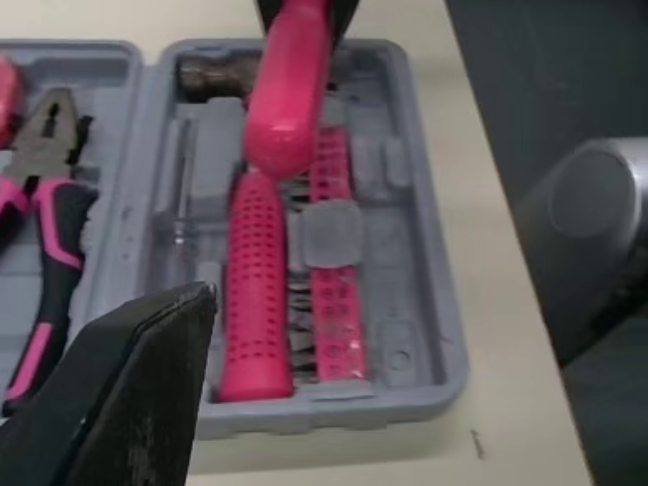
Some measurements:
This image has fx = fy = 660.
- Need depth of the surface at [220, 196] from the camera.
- 267 mm.
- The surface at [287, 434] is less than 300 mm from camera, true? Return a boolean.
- True
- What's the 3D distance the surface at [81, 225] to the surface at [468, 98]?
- 190 mm.
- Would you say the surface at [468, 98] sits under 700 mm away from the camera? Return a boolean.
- True
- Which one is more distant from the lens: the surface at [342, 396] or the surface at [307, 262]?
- The surface at [307, 262].
